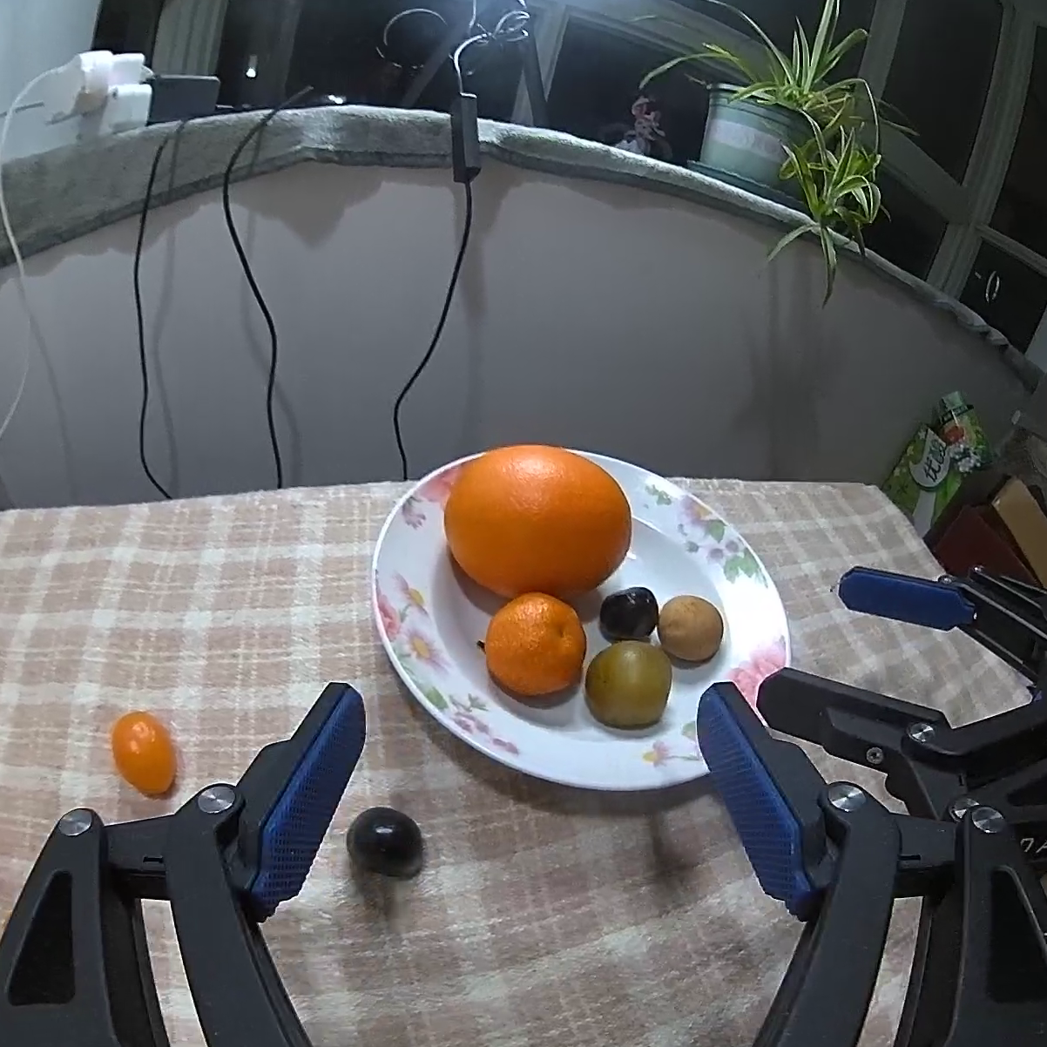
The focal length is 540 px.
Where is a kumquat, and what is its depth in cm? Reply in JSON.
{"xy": [144, 751], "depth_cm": 13.4}
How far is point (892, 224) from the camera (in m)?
1.222
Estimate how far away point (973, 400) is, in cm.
66.9
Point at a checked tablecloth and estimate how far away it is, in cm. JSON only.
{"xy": [107, 597], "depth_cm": 18.5}
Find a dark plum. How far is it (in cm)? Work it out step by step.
Position in the image: (627, 614)
Opposite edges: (599, 616), (657, 612)
Span in the image = sqrt((657 - 599)^2 + (616 - 612)^2) = 58 px
Actual span: about 2.5 cm
Distance from the camera = focal length * actual span / span in the image = 540 * 2.5 / 58 = 23.3 cm
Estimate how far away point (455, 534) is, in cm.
20.6
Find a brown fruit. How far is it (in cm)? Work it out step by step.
Position in the image: (688, 629)
Opposite edges: (684, 662), (697, 596)
Span in the image = sqrt((697 - 684)^2 + (662 - 596)^2) = 67 px
Actual span: about 2.8 cm
Distance from the camera = focal length * actual span / span in the image = 540 * 2.8 / 67 = 22.6 cm
